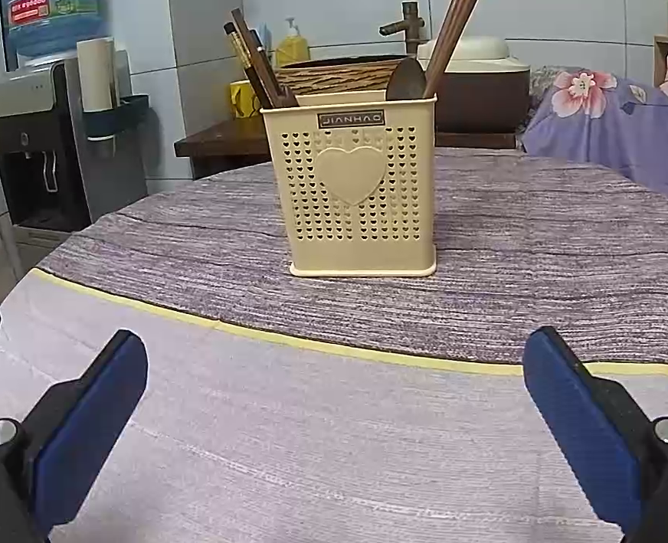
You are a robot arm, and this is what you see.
The spot at pixel (68,335) is it farther from camera than the spot at pixel (227,142)? Write 1 for yes and 0 for no.
0

Is it the case that the spot at pixel (188,127) is closer to the camera than the spot at pixel (215,515)? Write 1 for yes and 0 for no.
0

I'm checking: the spot at pixel (188,68) further than 240 centimetres from the camera? Write 1 for yes and 0 for no.
0

Quick one: the spot at pixel (5,344) nearer the lens than the spot at pixel (340,14)? Write 1 for yes and 0 for no.
1

So how far is the spot at pixel (5,344) from the spot at pixel (68,335)? A rough figure will do. Write numbers in words.
Seven centimetres

Estimate the distance that separates the spot at pixel (188,68) and the spot at pixel (227,142). A rough figure will do. Write numbers in words.
Twenty-six centimetres

